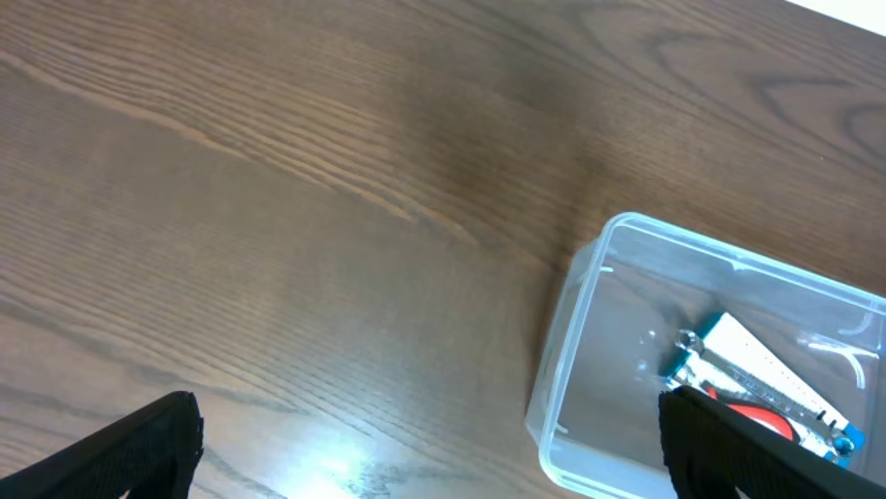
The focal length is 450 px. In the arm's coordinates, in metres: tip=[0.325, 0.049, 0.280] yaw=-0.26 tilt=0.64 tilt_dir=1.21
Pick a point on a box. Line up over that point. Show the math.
Box: pixel (656, 275)
Going straight down, the gripper lands at: (419, 352)
Gap right in the image ≈ 0.208 m
Gap up in the image ≈ 0.069 m
Image right, in the arm's axes = (cos(yaw), sin(yaw)) = (cos(-0.26), sin(-0.26)) = (0.966, -0.257)
Image up, in the arm's axes = (-sin(yaw), cos(yaw)) = (0.257, 0.966)
Move = gap right × image right + gap up × image up = 0.208 × (0.966, -0.257) + 0.069 × (0.257, 0.966) = (0.219, 0.013) m
New position = tip + move = (0.325, 0.049) + (0.219, 0.013) = (0.544, 0.062) m
Length of the move = √(0.219² + 0.013²) = 0.219 m
Lined up to begin with (within 0.02 m)? 0.219 ≥ 0.02, so no
